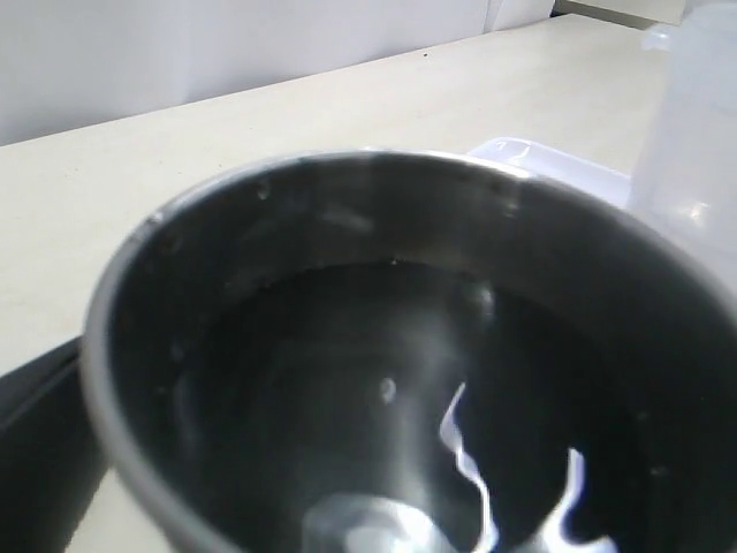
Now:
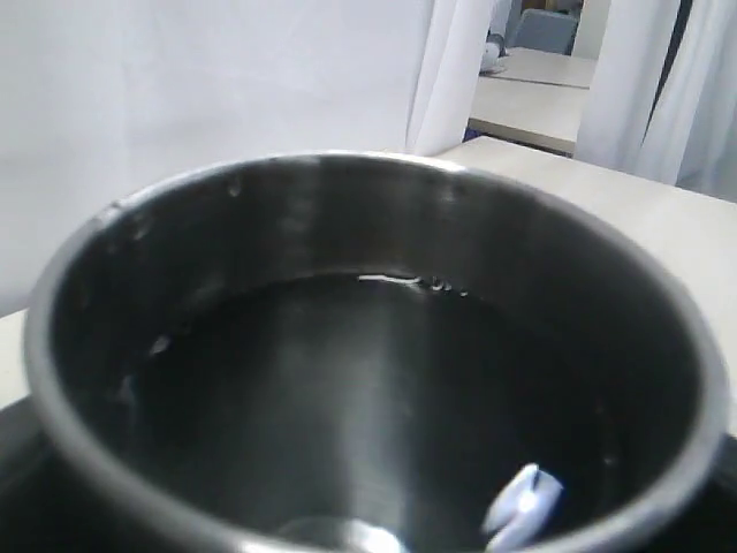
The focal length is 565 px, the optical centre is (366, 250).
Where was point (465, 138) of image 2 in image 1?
[553, 14]
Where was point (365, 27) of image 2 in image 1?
out of view
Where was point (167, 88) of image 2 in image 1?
out of view
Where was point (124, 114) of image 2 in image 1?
out of view
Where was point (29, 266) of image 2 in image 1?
[85, 86]
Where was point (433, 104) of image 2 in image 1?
out of view
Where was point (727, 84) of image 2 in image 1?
out of view
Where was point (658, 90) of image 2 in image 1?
out of view
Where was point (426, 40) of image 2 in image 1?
out of view
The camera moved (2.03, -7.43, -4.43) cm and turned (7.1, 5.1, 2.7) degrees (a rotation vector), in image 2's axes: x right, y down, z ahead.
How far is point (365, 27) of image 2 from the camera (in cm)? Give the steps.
Same point in image 1: out of view, so can't triangulate
Depth by eye ≈ 72.4 cm
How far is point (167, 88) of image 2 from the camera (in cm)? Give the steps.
Same point in image 1: out of view, so can't triangulate
Depth by eye ≈ 52.5 cm
